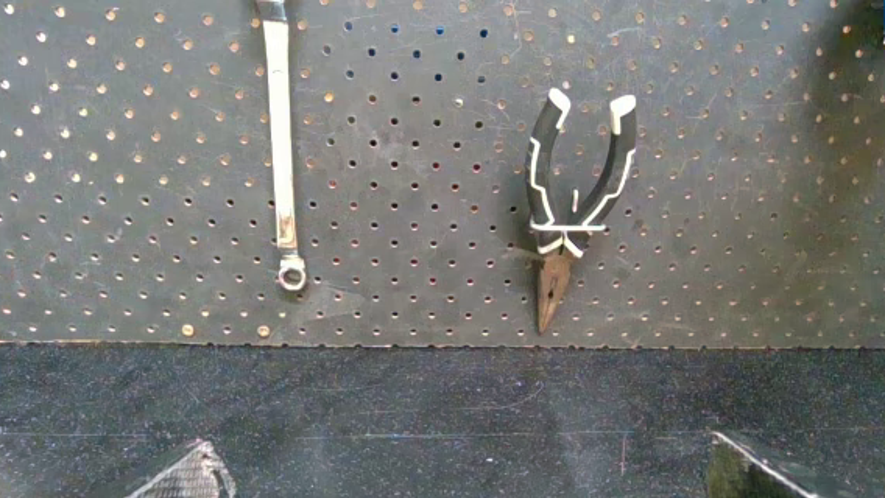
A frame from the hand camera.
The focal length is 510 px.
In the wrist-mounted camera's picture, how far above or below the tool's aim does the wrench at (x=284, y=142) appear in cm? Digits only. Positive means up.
1.5

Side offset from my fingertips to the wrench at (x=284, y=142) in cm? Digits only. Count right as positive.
-11.1

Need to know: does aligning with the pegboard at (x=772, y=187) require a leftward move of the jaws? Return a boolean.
false

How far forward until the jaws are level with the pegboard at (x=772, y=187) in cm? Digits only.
27.1

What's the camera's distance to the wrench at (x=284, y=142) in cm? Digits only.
29.5

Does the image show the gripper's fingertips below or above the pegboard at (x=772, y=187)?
below

